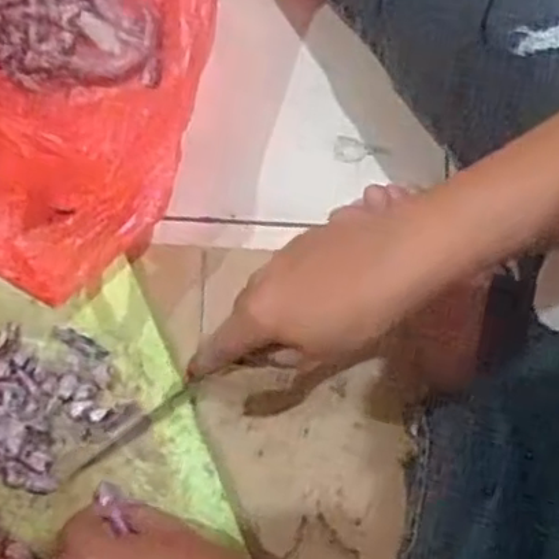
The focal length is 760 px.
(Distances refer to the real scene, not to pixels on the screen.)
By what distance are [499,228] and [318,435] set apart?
22.2 centimetres

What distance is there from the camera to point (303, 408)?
21.31 inches

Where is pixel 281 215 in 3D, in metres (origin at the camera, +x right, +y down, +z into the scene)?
(0.002, -0.050, 0.612)

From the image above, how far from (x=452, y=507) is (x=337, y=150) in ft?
0.953

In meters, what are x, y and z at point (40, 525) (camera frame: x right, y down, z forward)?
(-0.164, 0.170, 0.521)

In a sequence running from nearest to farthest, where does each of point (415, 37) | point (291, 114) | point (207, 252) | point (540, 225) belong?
point (540, 225) → point (415, 37) → point (207, 252) → point (291, 114)

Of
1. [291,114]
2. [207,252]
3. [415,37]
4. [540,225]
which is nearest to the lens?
[540,225]

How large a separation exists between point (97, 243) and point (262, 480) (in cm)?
19.8

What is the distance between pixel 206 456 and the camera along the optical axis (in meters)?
0.521

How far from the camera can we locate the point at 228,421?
21.26 inches

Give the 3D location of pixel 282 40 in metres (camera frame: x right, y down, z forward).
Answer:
(0.003, -0.196, 0.642)

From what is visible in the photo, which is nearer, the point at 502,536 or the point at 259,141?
the point at 502,536

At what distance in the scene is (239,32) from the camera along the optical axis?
0.645 meters

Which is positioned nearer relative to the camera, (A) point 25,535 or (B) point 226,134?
(A) point 25,535

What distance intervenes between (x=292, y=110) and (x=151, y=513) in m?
0.338

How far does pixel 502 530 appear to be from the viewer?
0.416m

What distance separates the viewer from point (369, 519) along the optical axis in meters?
0.520

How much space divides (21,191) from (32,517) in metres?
0.223

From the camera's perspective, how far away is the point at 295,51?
0.638 m

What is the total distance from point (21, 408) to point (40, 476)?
4.9 centimetres

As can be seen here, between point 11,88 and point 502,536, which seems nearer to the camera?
point 502,536

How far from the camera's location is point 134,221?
0.510m

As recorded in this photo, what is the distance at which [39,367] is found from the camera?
21.13 inches
